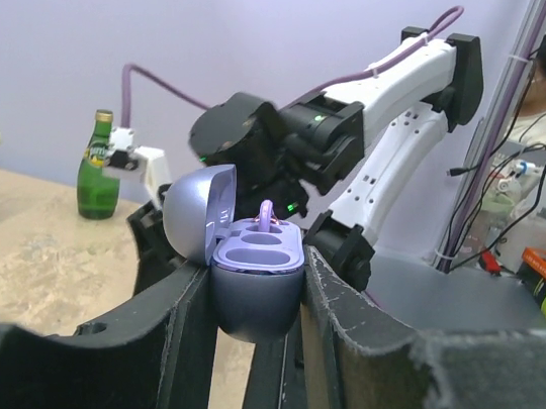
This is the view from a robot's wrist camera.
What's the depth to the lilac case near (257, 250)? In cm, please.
11.8
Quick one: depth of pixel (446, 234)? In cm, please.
77.4
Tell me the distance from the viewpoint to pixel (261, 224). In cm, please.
14.0
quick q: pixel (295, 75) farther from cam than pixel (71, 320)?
Yes
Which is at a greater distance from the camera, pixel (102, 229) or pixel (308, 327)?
pixel (102, 229)
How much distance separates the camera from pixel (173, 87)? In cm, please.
75.2
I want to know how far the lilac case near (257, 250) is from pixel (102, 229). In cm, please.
62.1
